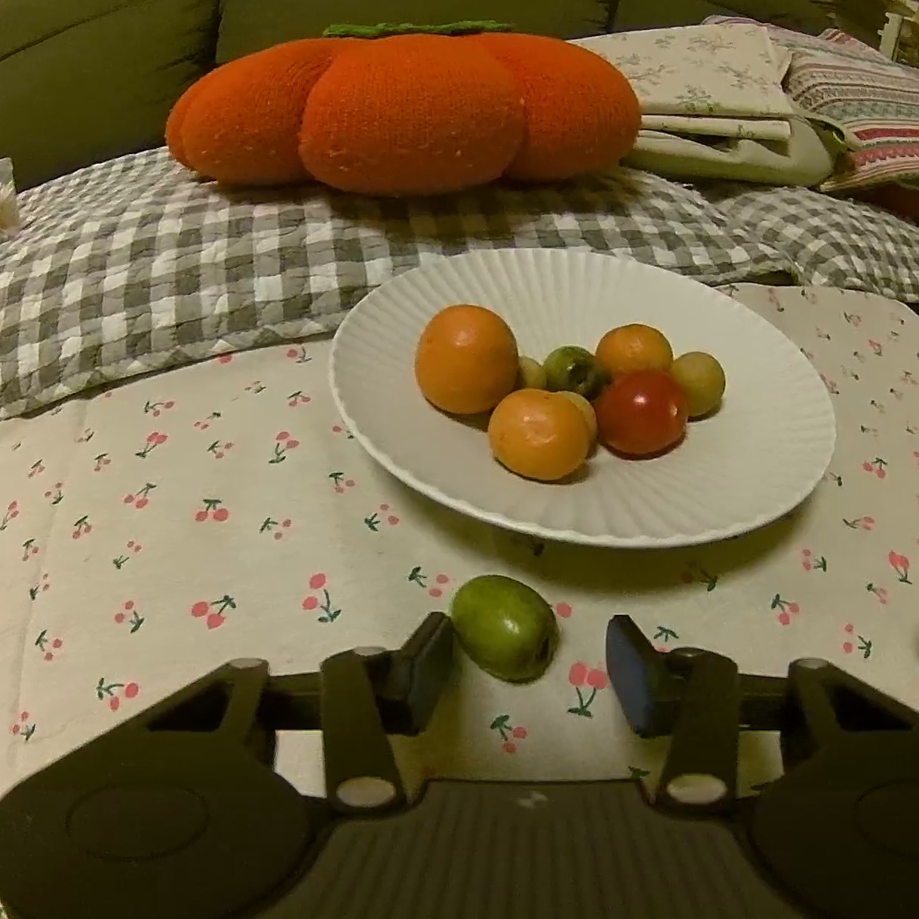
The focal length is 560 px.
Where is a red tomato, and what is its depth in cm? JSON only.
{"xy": [642, 412], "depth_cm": 21.2}
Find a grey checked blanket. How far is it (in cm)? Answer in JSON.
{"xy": [161, 267], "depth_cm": 24.3}
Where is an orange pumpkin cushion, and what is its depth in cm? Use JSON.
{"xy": [403, 101], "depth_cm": 23.6}
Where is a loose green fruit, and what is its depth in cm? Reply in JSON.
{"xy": [506, 627], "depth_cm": 14.8}
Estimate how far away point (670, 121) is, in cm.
45.5
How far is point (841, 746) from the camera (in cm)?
6.2
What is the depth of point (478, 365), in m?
0.199
